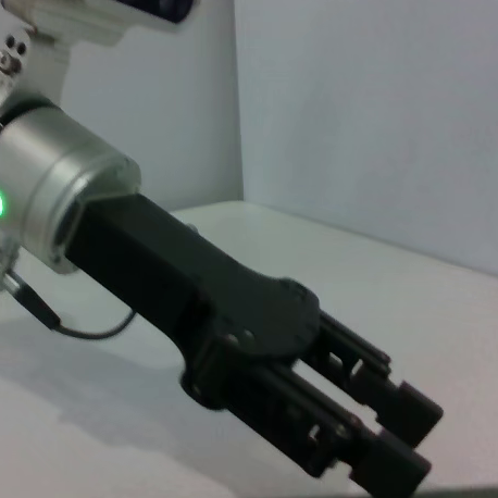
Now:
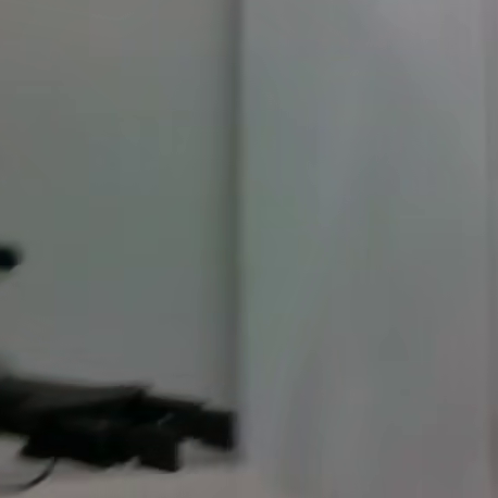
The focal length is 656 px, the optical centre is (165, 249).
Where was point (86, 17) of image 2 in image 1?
out of view
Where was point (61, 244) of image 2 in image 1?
out of view
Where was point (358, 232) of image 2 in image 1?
out of view
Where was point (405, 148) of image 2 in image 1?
out of view
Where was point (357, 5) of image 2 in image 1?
out of view
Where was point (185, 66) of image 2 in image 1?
out of view
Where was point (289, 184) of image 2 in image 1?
out of view
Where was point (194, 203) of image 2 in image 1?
out of view
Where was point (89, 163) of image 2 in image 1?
out of view
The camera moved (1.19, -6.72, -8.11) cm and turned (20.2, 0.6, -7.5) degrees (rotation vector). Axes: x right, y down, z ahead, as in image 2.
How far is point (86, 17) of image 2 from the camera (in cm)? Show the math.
Same point in image 1: out of view, so can't triangulate
Estimated depth ~ 80.3 cm
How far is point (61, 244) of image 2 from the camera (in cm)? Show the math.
Same point in image 1: out of view, so can't triangulate
Estimated depth ~ 78.1 cm
